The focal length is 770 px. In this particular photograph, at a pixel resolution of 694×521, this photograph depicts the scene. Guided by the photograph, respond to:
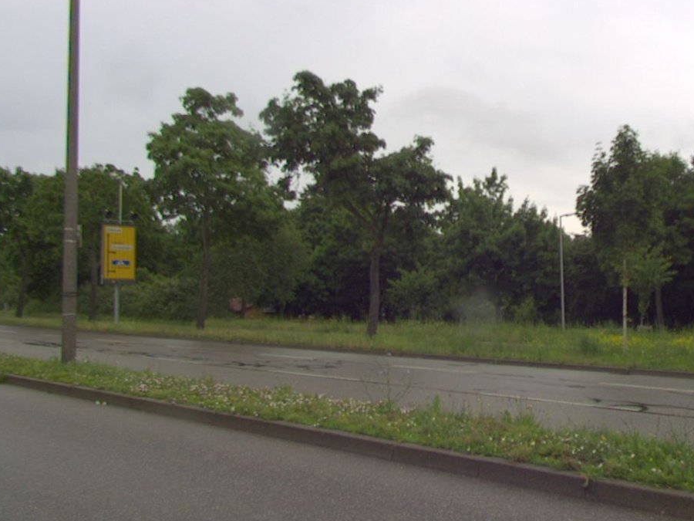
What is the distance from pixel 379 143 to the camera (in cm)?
2702

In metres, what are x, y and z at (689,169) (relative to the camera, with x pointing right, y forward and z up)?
(18.59, 39.74, 4.87)

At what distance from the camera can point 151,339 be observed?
36.9m

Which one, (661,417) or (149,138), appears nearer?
(661,417)

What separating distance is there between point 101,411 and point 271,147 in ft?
57.5

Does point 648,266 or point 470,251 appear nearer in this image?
point 648,266

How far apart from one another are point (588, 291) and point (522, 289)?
5741mm

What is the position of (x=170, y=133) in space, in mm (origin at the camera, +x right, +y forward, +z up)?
(-7683, 36085, 5451)

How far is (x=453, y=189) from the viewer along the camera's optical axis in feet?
86.6

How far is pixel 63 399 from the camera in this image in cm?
1197

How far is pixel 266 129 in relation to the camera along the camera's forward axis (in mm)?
26949

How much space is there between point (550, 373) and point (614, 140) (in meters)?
6.58

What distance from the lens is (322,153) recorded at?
84.4 feet

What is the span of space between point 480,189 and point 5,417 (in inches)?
1708

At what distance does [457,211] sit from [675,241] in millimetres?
16189

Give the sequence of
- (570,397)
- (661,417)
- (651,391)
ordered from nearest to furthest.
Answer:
(661,417), (570,397), (651,391)

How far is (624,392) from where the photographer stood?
509 inches

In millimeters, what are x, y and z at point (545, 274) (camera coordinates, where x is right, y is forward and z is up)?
(12318, 46481, -835)

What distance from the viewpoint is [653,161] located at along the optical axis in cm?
1954

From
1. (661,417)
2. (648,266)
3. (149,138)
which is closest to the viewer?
(661,417)

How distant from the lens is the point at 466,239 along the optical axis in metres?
47.2

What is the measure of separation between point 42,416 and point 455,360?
45.4ft

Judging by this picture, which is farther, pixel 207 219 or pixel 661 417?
pixel 207 219
